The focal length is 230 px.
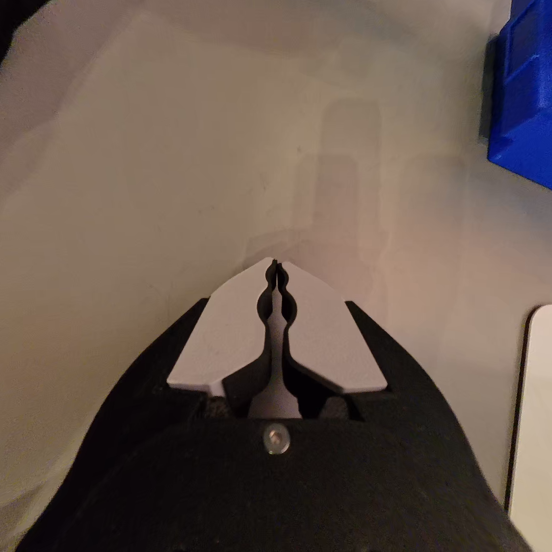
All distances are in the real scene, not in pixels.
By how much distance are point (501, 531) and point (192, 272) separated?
0.492 feet

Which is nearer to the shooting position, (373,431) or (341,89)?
(373,431)

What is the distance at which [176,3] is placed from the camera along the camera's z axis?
0.190 metres

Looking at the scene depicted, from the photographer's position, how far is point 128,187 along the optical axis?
0.151 metres

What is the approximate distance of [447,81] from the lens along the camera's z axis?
0.765 feet

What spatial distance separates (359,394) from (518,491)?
20.0cm

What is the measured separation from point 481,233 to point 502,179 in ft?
0.221

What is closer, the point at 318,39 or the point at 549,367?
the point at 549,367

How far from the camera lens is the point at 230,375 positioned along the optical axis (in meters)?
0.067

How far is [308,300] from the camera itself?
0.096m

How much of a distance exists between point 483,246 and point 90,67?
0.333 metres

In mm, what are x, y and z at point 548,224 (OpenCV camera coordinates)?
(256, -48, 218)

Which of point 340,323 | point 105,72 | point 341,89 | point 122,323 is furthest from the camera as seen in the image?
point 341,89

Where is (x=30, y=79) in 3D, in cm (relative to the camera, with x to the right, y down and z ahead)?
(-16.3, -13.0, 15.4)

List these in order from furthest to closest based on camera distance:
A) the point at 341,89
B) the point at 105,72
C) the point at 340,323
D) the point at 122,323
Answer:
the point at 341,89
the point at 105,72
the point at 122,323
the point at 340,323

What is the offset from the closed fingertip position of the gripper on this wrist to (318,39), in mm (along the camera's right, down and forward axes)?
(38, -209, 67)

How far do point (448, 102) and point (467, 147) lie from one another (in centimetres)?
5.1

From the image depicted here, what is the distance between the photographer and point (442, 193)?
20.1cm

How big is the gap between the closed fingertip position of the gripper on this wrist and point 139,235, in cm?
8.9

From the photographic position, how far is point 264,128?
7.13 inches

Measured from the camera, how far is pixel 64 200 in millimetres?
142

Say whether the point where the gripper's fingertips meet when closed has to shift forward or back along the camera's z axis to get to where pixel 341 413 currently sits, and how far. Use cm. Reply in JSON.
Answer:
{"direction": "back", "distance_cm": 8.7}

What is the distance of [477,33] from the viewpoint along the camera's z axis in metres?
0.259

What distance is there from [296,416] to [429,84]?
1.043ft

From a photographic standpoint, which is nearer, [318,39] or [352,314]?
[352,314]

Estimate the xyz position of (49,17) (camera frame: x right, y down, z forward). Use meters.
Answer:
(-0.162, -0.184, 0.165)

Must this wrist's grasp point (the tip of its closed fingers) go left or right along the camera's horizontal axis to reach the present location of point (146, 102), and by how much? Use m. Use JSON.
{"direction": "left", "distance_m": 0.094}
